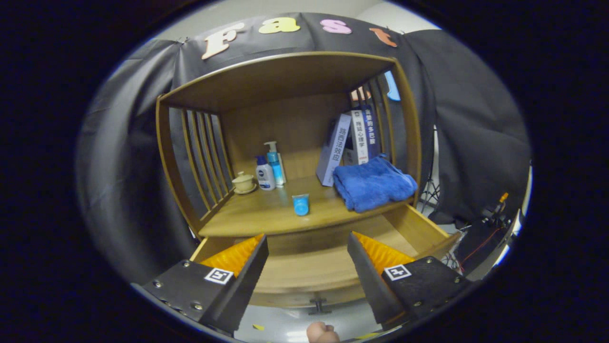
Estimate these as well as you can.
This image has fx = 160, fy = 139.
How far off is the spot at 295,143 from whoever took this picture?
591 mm.

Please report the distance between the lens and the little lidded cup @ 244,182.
508 mm.

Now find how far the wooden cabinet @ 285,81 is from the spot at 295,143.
286 mm.

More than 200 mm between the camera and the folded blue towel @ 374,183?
Yes.

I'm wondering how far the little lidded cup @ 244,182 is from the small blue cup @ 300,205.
278 mm.

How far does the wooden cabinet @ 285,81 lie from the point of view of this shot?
345 mm.

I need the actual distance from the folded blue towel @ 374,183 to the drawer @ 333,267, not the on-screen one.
231 mm.

